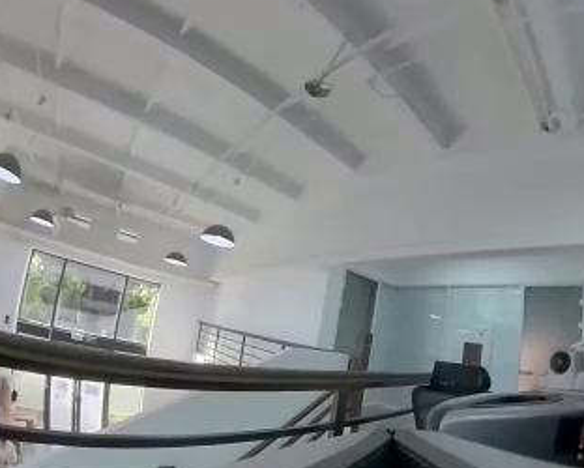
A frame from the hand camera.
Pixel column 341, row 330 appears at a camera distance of 4.61 m.
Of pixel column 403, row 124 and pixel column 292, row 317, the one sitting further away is pixel column 292, row 317.
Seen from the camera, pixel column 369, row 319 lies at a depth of 5.01 m.
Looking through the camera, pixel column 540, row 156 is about 2.09 m away.
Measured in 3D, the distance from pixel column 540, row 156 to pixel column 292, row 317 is 4.21 m.
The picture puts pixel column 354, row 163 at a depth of 4.14 m.
